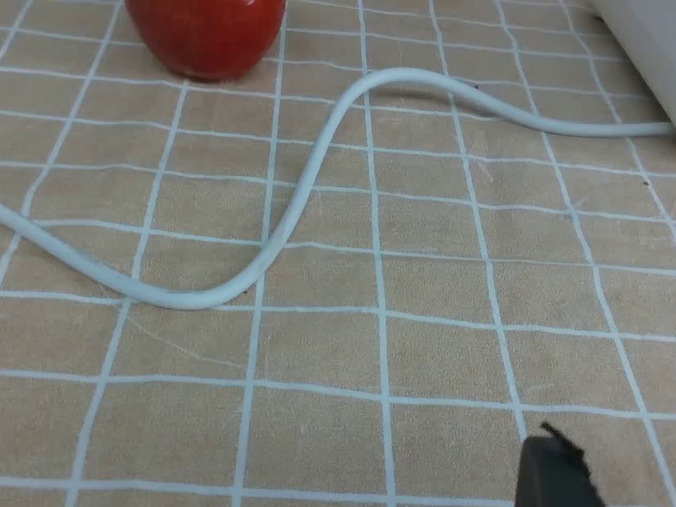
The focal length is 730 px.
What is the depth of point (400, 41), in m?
0.45
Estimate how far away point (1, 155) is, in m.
0.33
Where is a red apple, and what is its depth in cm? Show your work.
Position in the image: (205, 33)
Endpoints: (143, 41), (274, 41)
Size in pixels = 274 - 143 = 131 px
Actual size ≈ 6.6 cm
Distance = focal length · actual size / size in pixels = 730 · 6.6 / 131 = 36.8 cm
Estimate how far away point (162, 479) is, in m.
0.23
